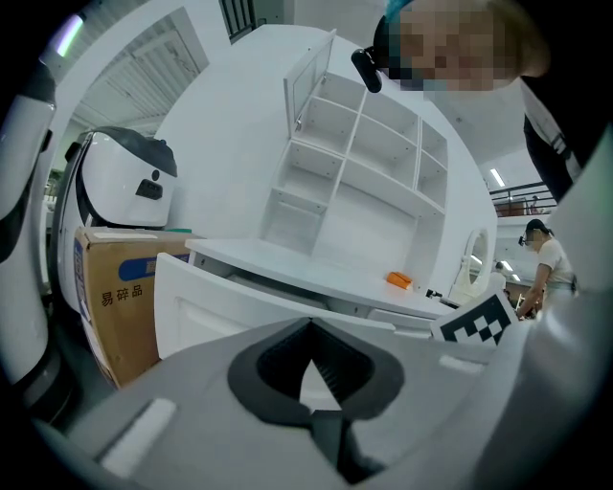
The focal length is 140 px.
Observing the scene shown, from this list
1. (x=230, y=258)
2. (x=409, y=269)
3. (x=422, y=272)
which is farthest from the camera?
(x=409, y=269)

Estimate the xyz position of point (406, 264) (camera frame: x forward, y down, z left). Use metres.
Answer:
(0.887, 0.130, -0.688)

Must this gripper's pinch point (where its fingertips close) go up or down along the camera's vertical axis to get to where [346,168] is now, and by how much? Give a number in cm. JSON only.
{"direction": "up", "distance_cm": 45.1}

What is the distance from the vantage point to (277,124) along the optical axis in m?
0.784

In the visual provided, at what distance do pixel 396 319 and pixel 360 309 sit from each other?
0.084 metres

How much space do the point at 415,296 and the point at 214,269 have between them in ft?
2.504

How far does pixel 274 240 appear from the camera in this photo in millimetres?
814

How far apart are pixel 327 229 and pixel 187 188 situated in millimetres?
962

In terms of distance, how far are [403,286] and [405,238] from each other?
14.02 inches

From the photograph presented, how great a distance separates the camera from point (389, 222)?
0.873m

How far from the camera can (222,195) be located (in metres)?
0.785

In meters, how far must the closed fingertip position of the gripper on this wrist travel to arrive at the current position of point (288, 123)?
0.660

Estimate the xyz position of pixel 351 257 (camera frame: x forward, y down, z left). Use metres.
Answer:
(0.861, 0.074, -0.272)

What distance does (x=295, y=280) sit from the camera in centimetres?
25.0

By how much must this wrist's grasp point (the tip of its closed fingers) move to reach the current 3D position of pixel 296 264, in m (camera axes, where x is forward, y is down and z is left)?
(0.276, -0.003, 0.038)

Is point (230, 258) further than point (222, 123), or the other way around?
point (222, 123)

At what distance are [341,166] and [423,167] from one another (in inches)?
26.20

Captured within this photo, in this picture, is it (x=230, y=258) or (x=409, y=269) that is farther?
(x=409, y=269)

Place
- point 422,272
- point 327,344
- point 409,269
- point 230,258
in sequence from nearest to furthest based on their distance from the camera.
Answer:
point 327,344
point 230,258
point 422,272
point 409,269

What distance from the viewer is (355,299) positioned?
0.263 meters

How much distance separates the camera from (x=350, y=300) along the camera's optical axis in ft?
0.859

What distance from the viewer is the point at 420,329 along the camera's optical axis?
0.277 meters

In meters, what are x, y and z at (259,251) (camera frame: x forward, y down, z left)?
(0.391, 0.015, 0.135)

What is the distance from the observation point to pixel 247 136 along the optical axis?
0.774 meters

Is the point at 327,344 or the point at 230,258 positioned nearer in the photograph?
the point at 327,344

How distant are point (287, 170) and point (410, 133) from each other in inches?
34.19

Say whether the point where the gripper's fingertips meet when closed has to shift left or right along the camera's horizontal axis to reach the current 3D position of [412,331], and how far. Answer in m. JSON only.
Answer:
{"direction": "right", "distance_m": 0.247}
